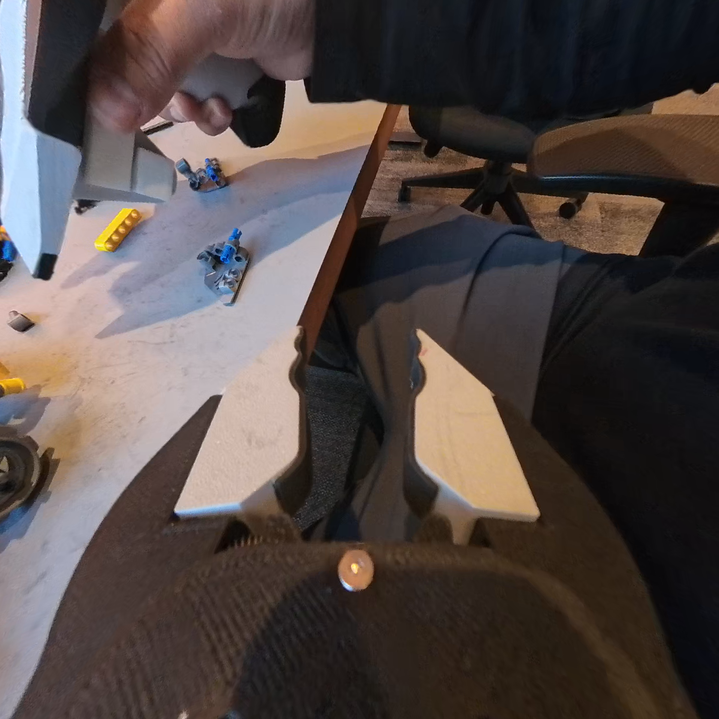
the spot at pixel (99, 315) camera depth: 17.8 centimeters
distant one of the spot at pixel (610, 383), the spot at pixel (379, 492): The spot at pixel (379, 492)
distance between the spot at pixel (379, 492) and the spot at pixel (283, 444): 13.7 centimeters
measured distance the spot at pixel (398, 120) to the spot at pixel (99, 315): 176.0 centimeters
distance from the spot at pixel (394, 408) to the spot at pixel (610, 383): 13.2 centimeters
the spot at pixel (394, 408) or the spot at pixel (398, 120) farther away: The spot at pixel (398, 120)
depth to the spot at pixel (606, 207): 113.5 centimeters
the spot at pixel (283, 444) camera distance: 7.6 centimeters
